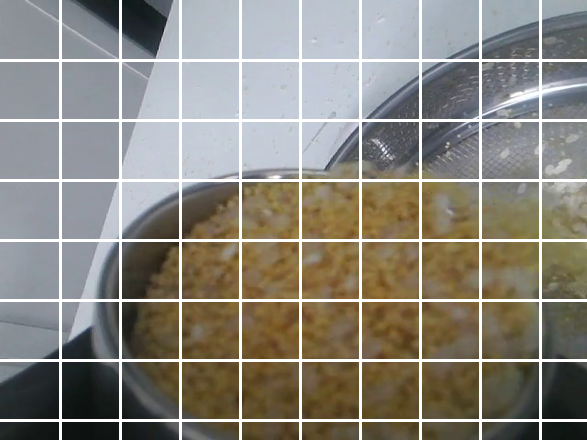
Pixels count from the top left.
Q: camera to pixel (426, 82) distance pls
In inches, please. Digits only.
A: 8
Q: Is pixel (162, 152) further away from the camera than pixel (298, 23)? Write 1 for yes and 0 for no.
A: 1
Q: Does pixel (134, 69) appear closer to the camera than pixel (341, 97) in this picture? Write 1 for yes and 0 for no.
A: 0
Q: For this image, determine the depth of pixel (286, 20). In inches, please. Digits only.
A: 16
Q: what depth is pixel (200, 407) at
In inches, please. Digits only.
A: 3
